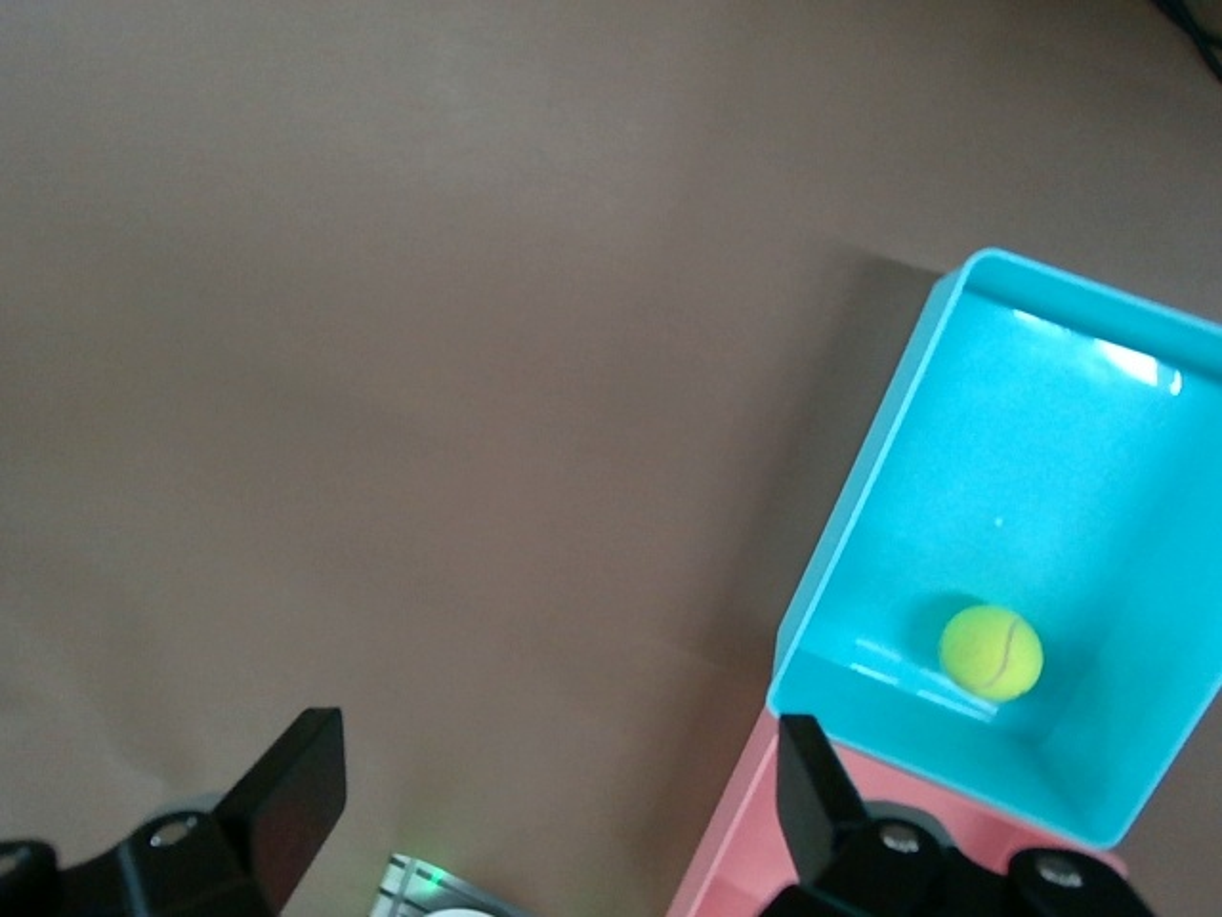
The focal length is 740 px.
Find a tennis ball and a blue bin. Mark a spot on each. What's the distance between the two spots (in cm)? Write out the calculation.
Tennis ball: pixel (990, 650), depth ≈ 49.8 cm
Blue bin: pixel (1037, 472), depth ≈ 52.6 cm
Difference across the image ≈ 13.0 cm
Depth difference = 52.6 − 49.8 = 2.8 cm
Straight-line distance = √(difference across the image² + depth difference²) = √(13.0² + 2.8²) = 13.3 cm
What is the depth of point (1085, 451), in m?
0.52
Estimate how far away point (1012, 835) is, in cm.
58.0
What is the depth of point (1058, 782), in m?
0.53
